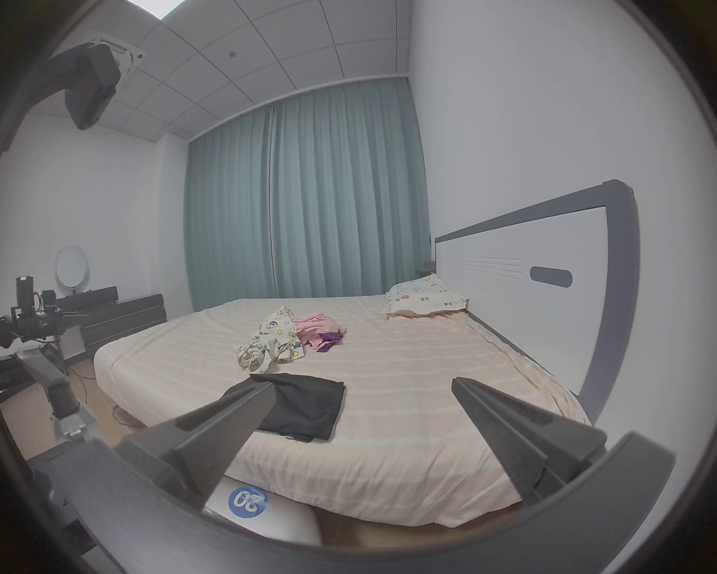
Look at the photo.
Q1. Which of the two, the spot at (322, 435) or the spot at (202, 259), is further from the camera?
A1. The spot at (202, 259).

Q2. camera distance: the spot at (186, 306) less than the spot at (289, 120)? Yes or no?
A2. No.

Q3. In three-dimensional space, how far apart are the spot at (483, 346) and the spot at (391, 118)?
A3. Roughly 2.28m.

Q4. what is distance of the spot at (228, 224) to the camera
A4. Roughly 2.09m.

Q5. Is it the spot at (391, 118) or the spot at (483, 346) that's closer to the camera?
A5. The spot at (483, 346).

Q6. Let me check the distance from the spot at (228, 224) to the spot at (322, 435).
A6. Roughly 2.60m.

